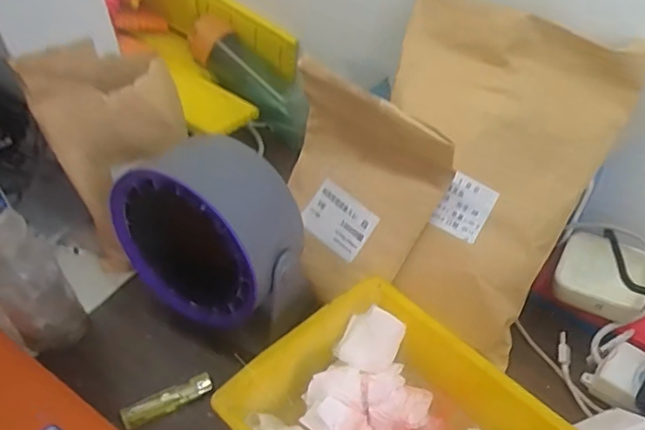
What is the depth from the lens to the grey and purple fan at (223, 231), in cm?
48.0
